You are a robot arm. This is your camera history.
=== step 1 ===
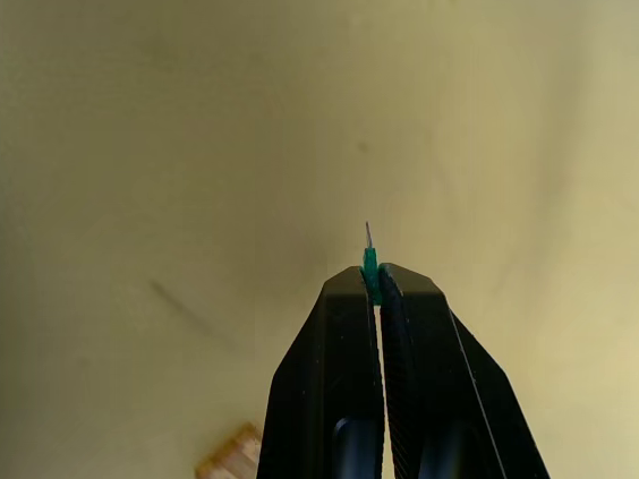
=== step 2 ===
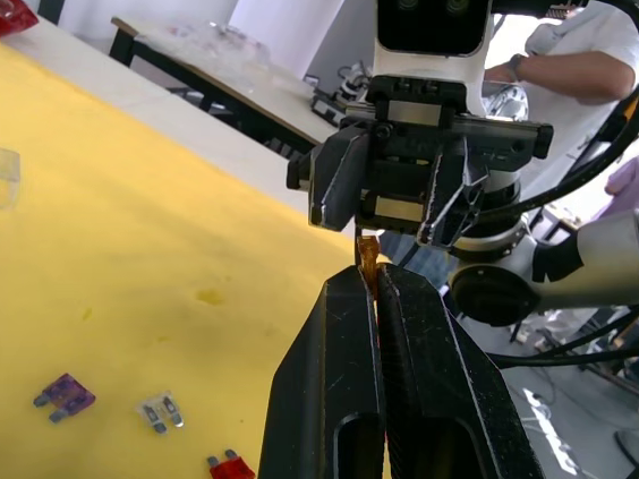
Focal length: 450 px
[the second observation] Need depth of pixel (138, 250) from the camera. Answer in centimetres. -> 31.0 cm
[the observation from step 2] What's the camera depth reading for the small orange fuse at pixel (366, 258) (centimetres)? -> 9.7 cm
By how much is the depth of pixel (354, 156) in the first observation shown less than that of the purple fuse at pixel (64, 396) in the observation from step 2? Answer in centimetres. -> 8.3 cm
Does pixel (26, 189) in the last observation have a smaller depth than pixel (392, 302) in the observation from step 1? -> no
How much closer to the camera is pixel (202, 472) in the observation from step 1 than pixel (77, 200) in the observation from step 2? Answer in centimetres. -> 21.8 cm
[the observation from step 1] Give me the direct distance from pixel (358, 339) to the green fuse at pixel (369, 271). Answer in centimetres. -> 2.7 cm
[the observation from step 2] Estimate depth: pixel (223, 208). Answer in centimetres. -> 43.6 cm
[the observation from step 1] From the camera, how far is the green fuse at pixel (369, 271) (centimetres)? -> 9.2 cm
